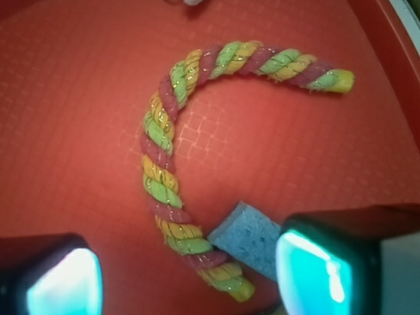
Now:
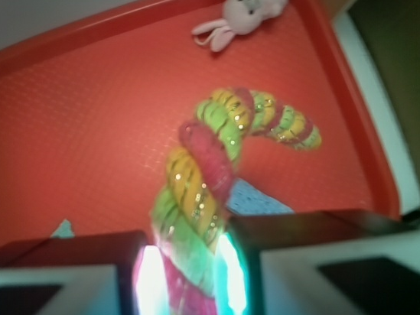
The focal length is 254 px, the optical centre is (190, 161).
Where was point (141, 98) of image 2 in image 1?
[81, 90]
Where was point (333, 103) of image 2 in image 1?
[379, 75]
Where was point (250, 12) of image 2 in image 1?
out of view
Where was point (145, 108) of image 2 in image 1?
[89, 106]
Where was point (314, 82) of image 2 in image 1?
[349, 44]
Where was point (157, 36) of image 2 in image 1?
out of view
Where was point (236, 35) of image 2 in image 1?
out of view
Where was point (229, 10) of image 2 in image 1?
out of view
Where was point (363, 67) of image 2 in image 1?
[411, 22]
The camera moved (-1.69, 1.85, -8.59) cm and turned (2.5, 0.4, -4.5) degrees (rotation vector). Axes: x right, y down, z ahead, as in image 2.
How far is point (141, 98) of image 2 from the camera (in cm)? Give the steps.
Same point in image 1: (81, 90)
Lens distortion: small
With the camera's turn undone = (81, 90) rotated by (-2.5, -0.4, 4.5) degrees = (86, 93)
Shift in x = 86 - 141 = -55 px
Pixels from centre = 86 - 190 = -104 px
Depth = (focal length * move right - pixels from centre * move ahead) / shift = (254 * (-1.69) - (-104) * (-8.59)) / (-55) = (-429.26 - 893.36) / (-55) = -1322.62 / (-55) = 24.0 cm
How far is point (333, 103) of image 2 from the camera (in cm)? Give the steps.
Same point in image 1: (379, 75)
Lens distortion: too large to triangulate
Depth ~ 23.9 cm
